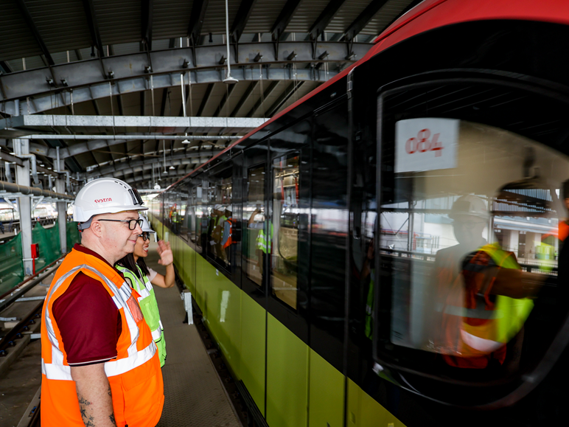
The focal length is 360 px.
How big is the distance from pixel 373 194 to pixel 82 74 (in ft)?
28.9

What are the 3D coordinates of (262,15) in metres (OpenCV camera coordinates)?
(-0.45, -4.17, 7.65)

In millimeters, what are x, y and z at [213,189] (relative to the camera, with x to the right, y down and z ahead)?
(-1115, -371, 5748)

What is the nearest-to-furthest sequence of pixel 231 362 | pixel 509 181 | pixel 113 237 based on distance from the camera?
pixel 509 181 → pixel 113 237 → pixel 231 362

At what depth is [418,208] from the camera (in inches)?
57.8

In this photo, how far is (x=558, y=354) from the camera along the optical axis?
3.08ft

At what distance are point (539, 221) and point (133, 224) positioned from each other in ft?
5.86

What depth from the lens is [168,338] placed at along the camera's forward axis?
20.5ft

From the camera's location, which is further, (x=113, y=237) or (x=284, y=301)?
(x=284, y=301)

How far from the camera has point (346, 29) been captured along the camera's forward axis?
8506 millimetres

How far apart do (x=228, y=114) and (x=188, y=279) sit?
8816 mm

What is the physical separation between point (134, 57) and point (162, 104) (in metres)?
6.16

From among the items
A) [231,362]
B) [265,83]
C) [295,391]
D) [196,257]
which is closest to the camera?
[295,391]

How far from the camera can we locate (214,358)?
5.54 meters

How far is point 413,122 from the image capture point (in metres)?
1.46

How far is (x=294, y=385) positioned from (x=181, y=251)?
8393 millimetres

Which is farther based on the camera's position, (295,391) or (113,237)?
(295,391)

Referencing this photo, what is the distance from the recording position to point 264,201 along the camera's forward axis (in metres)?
3.29

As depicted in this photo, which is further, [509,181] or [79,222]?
[79,222]

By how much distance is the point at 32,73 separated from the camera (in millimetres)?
8007

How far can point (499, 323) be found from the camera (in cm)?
122

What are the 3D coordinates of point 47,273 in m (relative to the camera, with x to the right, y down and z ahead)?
(-7.89, 2.01, 12.36)

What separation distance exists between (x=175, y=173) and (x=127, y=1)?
1203 inches
